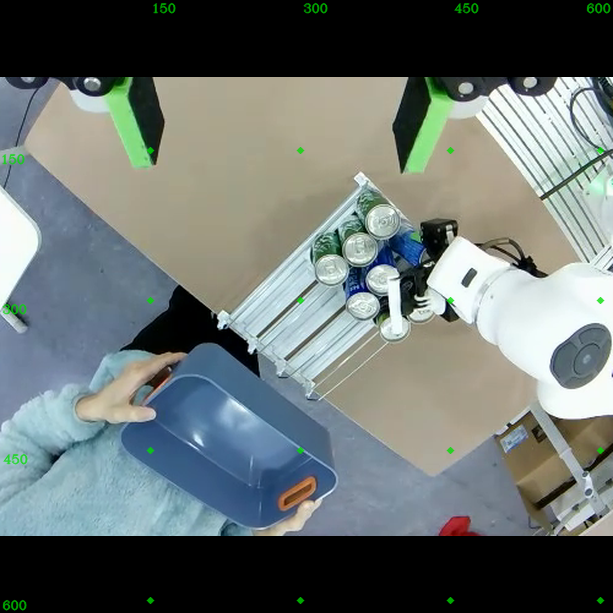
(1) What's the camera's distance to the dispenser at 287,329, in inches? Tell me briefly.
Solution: 33.2 inches or so.
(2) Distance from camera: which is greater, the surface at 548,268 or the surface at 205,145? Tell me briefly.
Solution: The surface at 548,268, I'd say.
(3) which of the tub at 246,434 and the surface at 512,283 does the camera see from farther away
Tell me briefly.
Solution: That's the tub at 246,434.
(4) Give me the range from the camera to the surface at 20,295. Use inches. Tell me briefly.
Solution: 70.4 inches, roughly.
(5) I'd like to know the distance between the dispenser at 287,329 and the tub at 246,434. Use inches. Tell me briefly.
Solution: About 9.0 inches apart.
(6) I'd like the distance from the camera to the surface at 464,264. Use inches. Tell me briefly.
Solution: Somewhere near 17.7 inches.
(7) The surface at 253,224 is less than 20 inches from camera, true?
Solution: no
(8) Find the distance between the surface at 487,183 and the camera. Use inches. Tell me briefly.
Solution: The camera is 28.7 inches from the surface at 487,183.
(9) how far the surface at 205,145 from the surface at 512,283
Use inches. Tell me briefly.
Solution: ~21.0 inches
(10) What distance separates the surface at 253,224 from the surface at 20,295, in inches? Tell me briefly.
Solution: About 64.3 inches apart.
